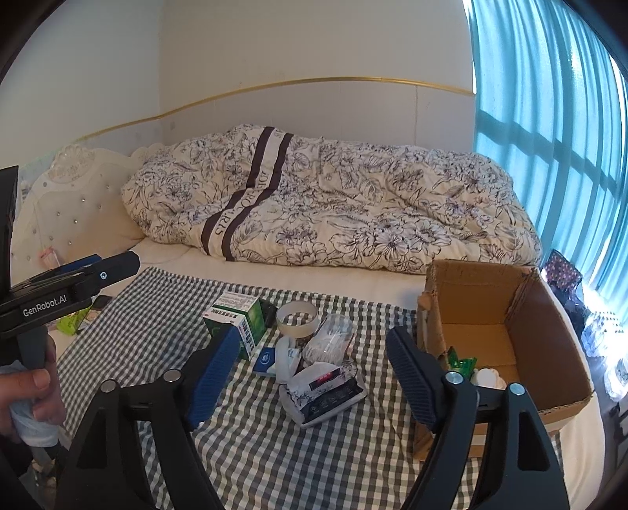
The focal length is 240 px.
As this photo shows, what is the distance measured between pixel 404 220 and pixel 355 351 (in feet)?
1.323

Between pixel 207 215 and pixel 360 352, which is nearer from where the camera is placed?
pixel 360 352

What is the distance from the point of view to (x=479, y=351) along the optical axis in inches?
13.77

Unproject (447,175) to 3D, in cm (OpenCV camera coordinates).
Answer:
(43.9, -28.9, 67.4)

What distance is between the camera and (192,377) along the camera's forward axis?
2.63 inches

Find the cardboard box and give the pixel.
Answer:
(550, 314)

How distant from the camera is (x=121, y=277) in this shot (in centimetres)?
13.3

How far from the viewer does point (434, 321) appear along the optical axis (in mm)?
269

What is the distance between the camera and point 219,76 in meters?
1.089

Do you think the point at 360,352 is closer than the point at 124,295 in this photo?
Yes

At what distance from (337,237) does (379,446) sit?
1.563ft

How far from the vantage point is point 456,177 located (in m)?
0.661

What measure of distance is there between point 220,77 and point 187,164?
2.507 ft

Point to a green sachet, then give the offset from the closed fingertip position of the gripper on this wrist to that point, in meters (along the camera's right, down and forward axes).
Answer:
[461,363], offset (0.236, 0.123, 0.184)

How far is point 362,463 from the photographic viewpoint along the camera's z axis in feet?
0.783

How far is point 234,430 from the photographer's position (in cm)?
28.7

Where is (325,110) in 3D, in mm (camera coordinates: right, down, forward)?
(65, -810, 1094)

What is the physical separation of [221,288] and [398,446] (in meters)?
0.515

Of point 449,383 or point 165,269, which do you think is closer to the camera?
point 449,383
